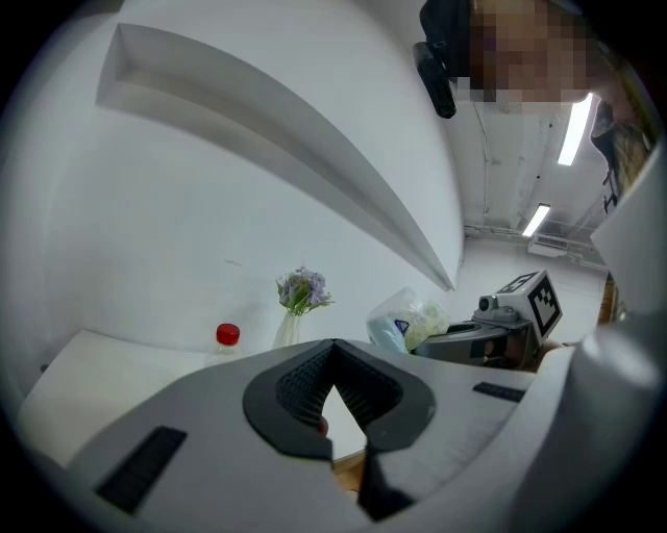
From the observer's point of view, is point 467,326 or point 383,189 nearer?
point 467,326

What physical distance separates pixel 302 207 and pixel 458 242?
300.4 cm

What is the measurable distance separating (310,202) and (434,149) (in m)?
1.216

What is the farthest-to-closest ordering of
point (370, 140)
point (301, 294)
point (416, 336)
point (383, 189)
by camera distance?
point (383, 189) > point (370, 140) > point (301, 294) > point (416, 336)

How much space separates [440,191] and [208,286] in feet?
5.330

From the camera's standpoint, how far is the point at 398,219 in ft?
2.715

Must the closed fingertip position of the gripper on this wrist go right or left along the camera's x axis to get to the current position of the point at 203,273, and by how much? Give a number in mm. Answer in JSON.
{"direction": "left", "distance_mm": 348}

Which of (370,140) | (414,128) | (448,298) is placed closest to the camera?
(370,140)

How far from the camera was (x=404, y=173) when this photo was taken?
633mm

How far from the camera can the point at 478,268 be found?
10.767ft

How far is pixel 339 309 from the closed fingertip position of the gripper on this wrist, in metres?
0.631

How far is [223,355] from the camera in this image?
171mm

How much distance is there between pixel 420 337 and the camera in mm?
145

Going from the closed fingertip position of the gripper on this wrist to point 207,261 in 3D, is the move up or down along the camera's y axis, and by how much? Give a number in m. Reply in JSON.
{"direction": "up", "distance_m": 0.058}

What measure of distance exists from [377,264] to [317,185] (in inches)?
21.57

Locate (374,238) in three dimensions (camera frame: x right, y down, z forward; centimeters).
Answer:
(22.0, -13.2, 81.8)

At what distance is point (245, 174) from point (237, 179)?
2.8 cm

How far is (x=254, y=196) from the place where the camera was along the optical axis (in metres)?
0.401

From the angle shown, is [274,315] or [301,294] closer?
[301,294]

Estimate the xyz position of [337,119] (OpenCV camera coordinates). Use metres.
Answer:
(0.011, -0.400, 0.344)

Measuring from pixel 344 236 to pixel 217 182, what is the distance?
1.615 feet

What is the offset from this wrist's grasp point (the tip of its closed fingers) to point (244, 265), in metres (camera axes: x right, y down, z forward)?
(-0.263, -0.046, 0.307)

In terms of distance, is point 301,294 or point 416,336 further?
point 301,294

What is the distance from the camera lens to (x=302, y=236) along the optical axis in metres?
0.530

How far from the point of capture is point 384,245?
0.894m

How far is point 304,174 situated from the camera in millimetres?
489

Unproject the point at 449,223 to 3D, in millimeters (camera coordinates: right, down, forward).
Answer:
(1350, -468, 1557)
